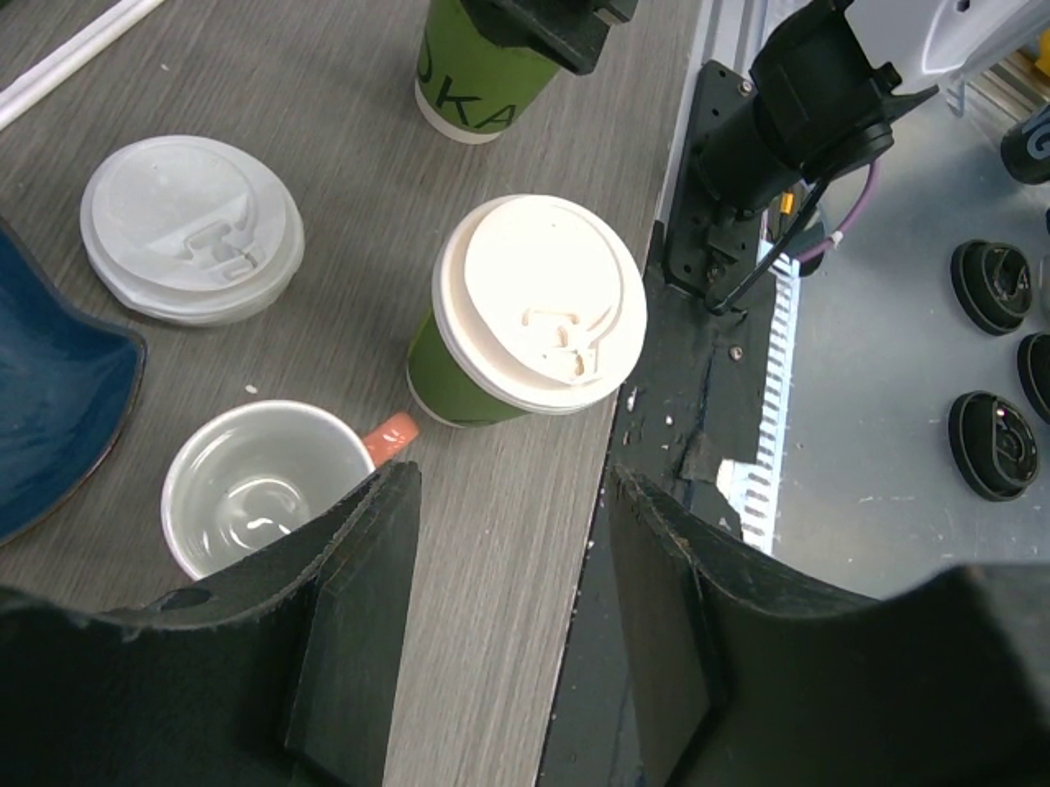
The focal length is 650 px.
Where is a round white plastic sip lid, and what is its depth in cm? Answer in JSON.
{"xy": [191, 228], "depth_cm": 28.1}
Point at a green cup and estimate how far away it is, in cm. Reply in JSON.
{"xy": [476, 82], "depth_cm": 32.9}
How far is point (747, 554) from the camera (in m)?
0.09
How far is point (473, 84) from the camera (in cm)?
33.1
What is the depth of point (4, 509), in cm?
23.2
